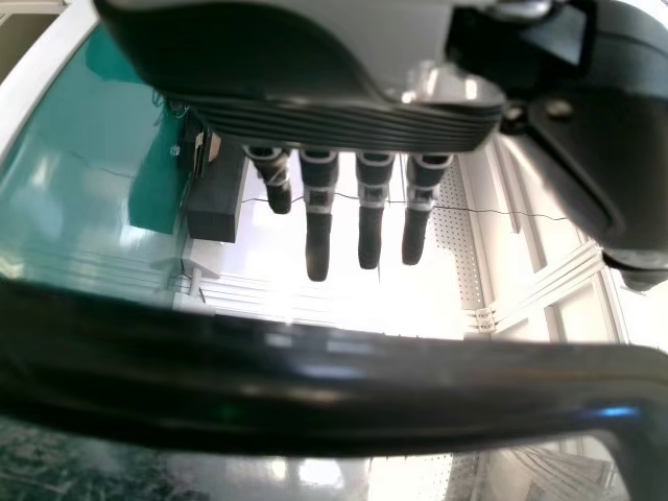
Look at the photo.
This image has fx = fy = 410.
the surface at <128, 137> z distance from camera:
36.5 cm.
